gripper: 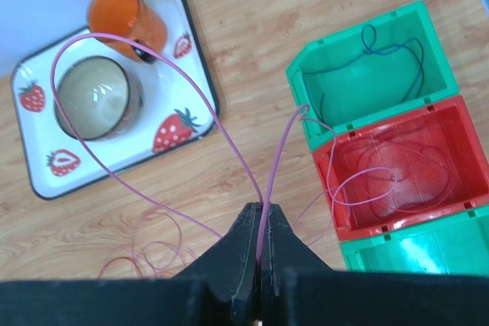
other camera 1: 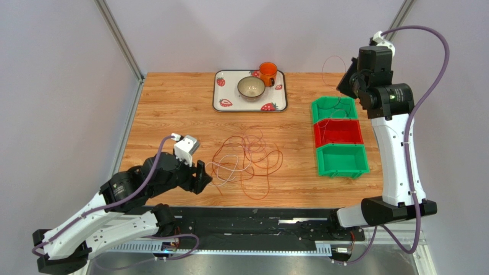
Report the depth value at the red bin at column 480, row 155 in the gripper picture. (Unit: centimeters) 39.5 cm
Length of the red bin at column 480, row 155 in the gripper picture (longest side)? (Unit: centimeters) 17.8 cm
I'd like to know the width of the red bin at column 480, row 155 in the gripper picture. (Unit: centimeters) 11.9 cm
